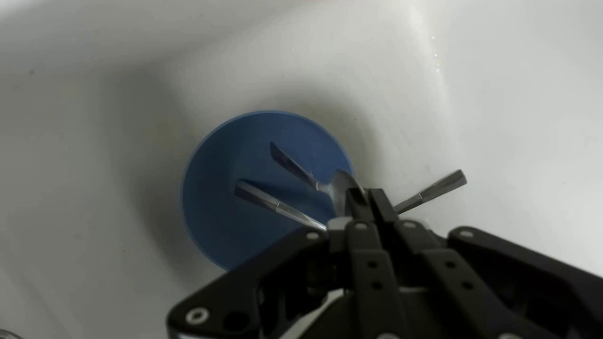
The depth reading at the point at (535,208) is 39.7 cm.
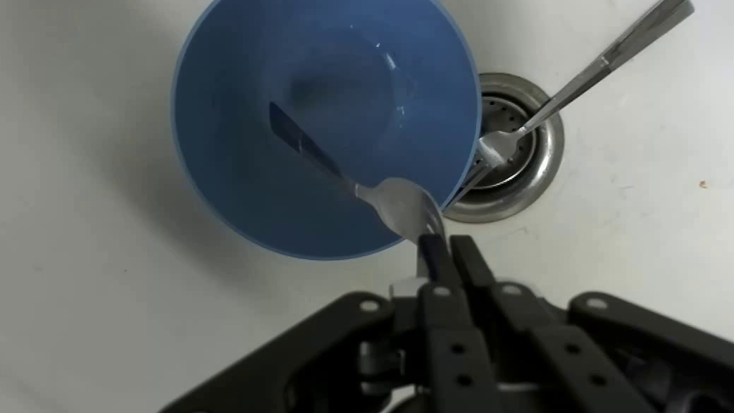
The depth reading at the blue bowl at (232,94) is 31.8 cm.
